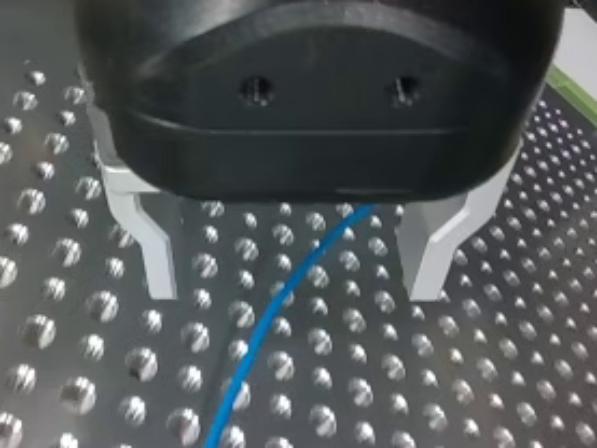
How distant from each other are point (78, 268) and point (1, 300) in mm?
25

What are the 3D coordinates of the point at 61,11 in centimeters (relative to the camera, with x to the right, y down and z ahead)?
(-9.4, -8.5, 25.9)

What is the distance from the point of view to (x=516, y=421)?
23.7cm

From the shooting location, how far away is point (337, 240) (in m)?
0.254

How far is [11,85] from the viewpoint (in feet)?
0.712

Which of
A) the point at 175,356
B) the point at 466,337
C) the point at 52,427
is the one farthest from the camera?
the point at 466,337

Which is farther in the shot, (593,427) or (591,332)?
(591,332)

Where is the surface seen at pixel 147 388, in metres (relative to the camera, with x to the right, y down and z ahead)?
(-0.040, 0.044, 0.169)

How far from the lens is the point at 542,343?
27.8cm

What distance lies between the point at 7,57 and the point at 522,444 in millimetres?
224

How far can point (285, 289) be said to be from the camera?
21.5cm

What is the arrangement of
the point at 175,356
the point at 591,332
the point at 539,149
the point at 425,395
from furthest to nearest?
the point at 539,149 → the point at 591,332 → the point at 425,395 → the point at 175,356

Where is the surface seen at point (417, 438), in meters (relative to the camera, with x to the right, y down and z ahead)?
(0.037, 0.067, 0.207)

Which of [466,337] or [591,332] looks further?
[591,332]

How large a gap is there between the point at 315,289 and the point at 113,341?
8.0 centimetres

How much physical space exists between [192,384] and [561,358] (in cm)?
17.0

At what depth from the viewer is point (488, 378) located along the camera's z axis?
0.245 meters

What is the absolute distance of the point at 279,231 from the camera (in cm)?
24.1

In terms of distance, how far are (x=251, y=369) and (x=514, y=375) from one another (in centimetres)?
11.5

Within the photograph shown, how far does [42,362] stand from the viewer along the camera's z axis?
158mm

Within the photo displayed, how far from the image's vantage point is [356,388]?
0.208 meters

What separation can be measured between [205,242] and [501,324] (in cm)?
13.0

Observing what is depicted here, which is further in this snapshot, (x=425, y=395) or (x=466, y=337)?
(x=466, y=337)
